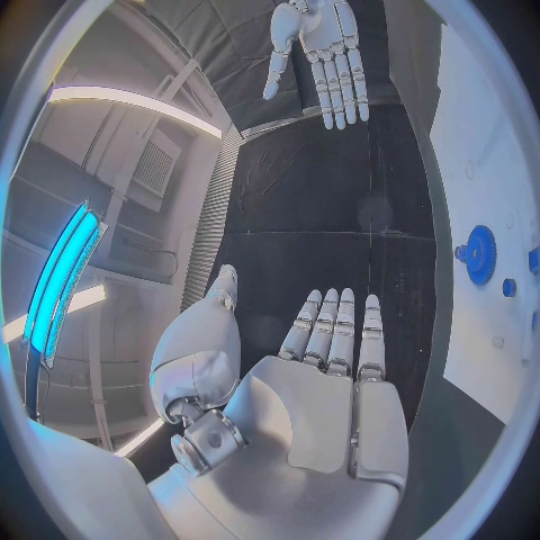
Input: Find the depth of pixel (388, 324).
(A) 0.6 m (B) 1.2 m
Output: (A)
Input: Find the depth of pixel (278, 228).
(A) 0.9 m (B) 1.6 m (C) 3.0 m (D) 5.4 m
Output: (A)
Input: Find the depth of pixel (228, 190).
(A) 1.2 m (B) 0.6 m
Output: (A)
Input: Find the depth of pixel (147, 164).
(A) 1.3 m (B) 0.7 m (C) 2.6 m
Output: (A)
Input: Find the depth of pixel (268, 171).
(A) 0.6 m (B) 1.8 m (C) 1.0 m
Output: (C)
Input: Find the depth of pixel (195, 164).
(A) 1.7 m (B) 0.9 m
Output: (A)
